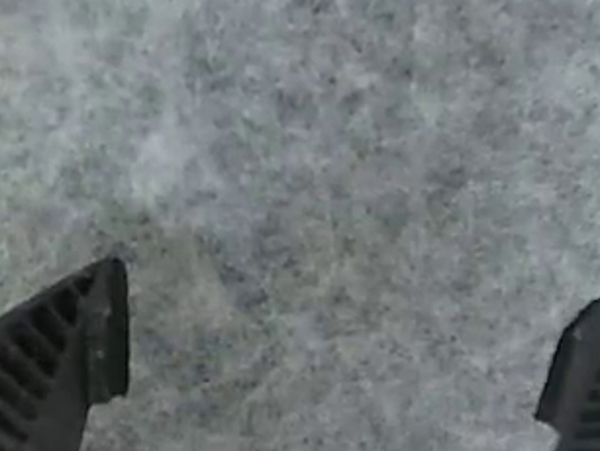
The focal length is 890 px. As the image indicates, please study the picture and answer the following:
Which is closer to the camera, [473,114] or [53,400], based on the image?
[53,400]

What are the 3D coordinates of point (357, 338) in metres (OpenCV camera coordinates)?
(0.009, 0.017, 0.145)

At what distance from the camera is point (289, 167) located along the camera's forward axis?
13.8cm

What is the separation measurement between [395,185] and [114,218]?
0.045m

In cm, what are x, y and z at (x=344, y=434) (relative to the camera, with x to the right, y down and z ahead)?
(0.6, 3.2, 14.6)

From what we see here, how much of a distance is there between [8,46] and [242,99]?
1.40 inches

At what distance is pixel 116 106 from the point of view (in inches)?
5.03

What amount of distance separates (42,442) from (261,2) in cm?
7.2

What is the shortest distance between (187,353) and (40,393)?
3.7 centimetres

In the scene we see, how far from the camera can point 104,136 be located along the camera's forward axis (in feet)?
0.419

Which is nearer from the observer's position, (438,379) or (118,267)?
(118,267)

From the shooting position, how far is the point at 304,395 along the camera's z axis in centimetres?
14.3

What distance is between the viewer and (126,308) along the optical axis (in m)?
0.118

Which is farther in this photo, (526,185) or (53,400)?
(526,185)

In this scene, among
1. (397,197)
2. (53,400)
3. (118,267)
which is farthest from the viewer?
(397,197)

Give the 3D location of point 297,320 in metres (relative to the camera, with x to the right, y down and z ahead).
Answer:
(-0.001, 0.015, 0.141)

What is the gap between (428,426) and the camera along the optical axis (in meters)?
0.151

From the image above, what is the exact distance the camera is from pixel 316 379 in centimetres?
14.3

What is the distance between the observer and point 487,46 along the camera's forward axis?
5.77 inches

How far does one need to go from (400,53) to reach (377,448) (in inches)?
2.44

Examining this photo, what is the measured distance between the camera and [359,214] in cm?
14.2

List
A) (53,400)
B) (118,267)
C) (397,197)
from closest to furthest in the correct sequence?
(53,400) → (118,267) → (397,197)
